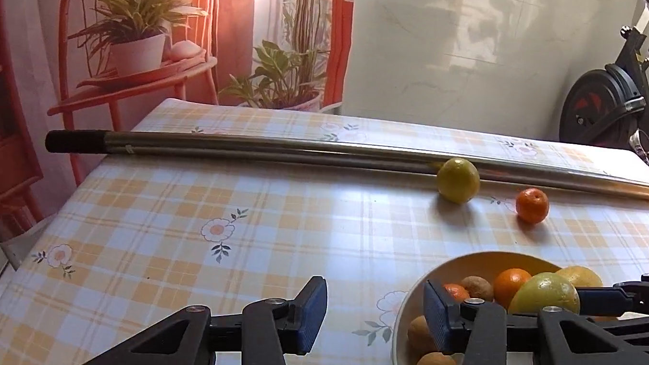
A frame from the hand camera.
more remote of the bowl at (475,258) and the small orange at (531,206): the small orange
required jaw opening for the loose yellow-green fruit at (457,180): 5 centimeters
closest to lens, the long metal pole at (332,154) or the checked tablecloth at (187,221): the checked tablecloth
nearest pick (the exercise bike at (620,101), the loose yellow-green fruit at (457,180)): the loose yellow-green fruit
